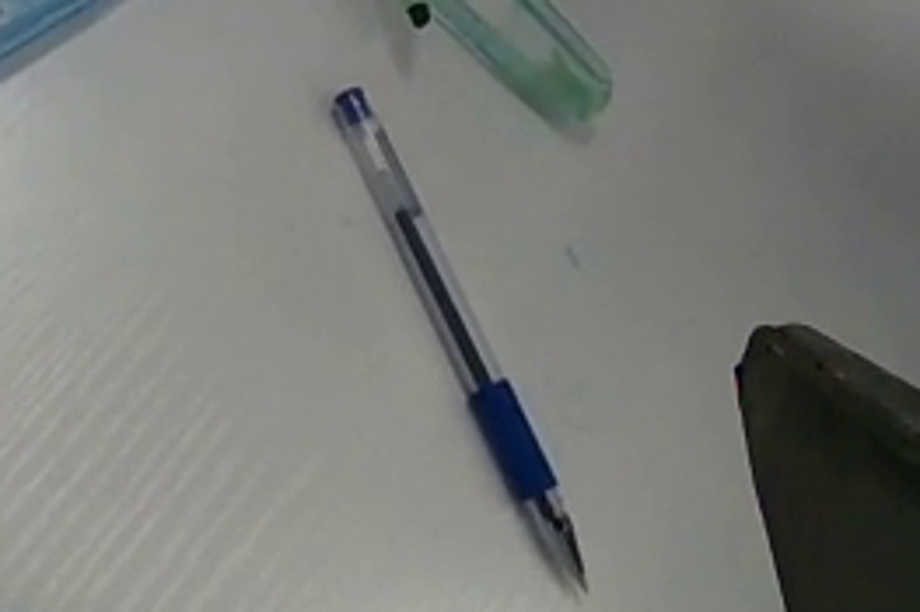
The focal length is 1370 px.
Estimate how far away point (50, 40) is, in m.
0.33
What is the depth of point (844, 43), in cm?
45.6
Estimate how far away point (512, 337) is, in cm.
35.4
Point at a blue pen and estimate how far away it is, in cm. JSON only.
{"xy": [498, 410], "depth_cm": 33.5}
